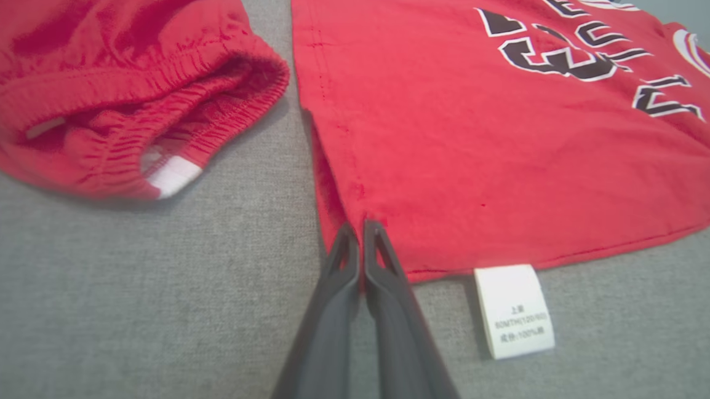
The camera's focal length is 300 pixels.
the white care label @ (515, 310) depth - 10.5cm
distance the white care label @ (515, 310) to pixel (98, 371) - 14.1cm
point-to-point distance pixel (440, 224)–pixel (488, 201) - 2.9cm
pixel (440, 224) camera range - 12.7cm
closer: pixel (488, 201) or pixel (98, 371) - pixel (98, 371)
